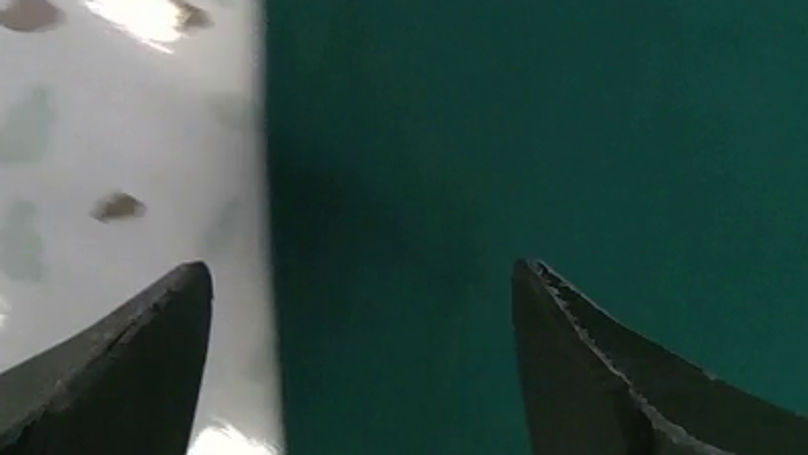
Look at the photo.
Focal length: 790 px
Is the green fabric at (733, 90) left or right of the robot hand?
Right
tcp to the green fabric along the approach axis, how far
7.7 cm
